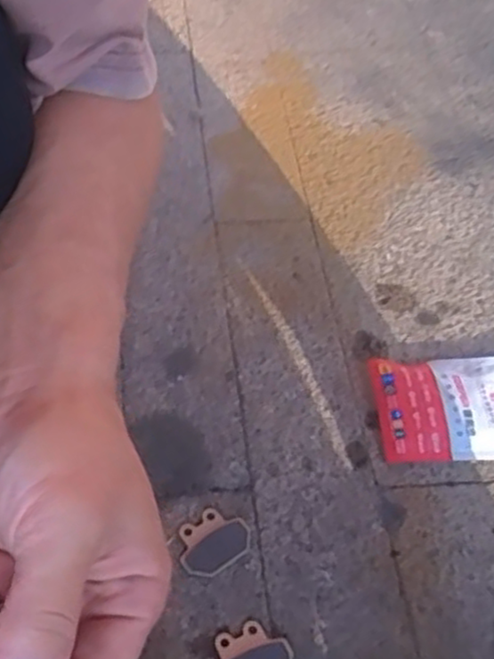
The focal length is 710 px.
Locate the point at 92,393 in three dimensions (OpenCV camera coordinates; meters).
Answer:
(-0.054, 0.022, 0.241)

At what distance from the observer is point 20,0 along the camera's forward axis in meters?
0.259

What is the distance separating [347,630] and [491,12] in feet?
2.631

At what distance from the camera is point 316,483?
0.569 meters

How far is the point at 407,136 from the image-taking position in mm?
822

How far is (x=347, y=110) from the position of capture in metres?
0.840

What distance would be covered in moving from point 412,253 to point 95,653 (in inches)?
22.80

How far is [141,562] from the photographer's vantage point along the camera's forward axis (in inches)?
8.99

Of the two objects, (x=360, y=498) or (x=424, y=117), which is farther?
(x=424, y=117)

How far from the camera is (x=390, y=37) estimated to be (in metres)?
0.925

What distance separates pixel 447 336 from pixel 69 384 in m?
0.490

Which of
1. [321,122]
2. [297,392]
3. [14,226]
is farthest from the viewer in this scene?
[321,122]

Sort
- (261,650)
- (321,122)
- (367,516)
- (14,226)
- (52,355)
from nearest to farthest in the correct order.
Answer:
(52,355) → (14,226) → (261,650) → (367,516) → (321,122)

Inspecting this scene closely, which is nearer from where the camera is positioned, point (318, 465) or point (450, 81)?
point (318, 465)

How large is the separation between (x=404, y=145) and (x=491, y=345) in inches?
10.33

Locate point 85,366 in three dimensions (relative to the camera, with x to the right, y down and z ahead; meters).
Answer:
(-0.058, 0.014, 0.249)

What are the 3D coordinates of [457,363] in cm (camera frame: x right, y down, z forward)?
(17.8, 3.2, 63.8)

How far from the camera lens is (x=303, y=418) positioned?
603 millimetres

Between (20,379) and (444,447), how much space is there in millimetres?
432

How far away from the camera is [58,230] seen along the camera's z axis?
0.943 feet

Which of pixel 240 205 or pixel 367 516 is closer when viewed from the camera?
pixel 367 516

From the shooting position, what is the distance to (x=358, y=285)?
2.279 ft

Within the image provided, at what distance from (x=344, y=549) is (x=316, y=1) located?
734 mm
